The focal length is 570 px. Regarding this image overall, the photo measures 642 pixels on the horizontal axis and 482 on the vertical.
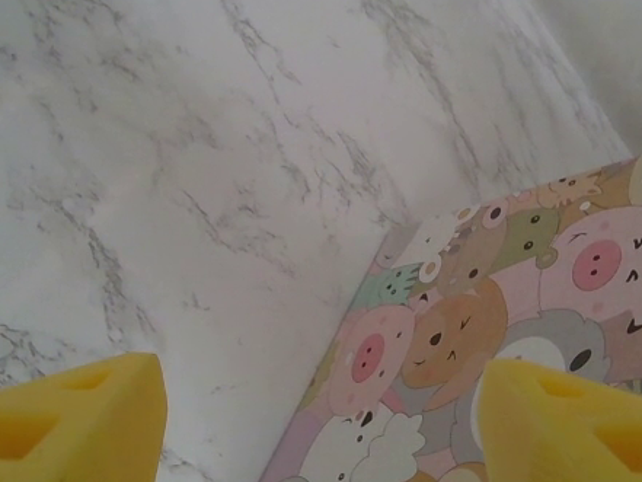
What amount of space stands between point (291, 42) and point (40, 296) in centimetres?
22.0

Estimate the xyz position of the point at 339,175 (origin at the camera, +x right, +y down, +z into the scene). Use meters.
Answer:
(0.012, -0.043, 0.370)

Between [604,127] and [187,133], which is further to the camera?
[604,127]

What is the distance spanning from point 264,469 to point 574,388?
24.7cm

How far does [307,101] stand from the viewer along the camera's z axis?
0.365 meters

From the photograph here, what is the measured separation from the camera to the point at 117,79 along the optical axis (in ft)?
0.944

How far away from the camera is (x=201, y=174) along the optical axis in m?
0.308

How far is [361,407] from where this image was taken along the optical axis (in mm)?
278

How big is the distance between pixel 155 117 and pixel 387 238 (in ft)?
0.558

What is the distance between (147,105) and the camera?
0.295 metres

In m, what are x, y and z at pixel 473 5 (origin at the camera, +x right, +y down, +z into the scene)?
(0.141, -0.218, 0.513)

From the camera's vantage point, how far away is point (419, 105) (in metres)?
0.435

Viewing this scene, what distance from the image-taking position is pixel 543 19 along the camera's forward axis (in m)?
0.593

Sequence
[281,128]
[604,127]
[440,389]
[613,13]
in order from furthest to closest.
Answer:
[604,127]
[613,13]
[281,128]
[440,389]

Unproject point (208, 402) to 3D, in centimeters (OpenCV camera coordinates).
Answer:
(-5.6, 8.0, 28.6)

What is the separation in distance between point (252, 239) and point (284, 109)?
88 mm

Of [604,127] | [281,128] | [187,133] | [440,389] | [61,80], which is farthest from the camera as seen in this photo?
[604,127]

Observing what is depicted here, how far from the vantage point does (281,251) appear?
0.330 m

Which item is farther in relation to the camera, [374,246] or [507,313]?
[374,246]

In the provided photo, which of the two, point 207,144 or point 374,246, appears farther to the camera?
point 374,246

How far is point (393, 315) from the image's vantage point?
31.3cm

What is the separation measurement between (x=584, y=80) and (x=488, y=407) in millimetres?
628

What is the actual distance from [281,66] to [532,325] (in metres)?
0.221
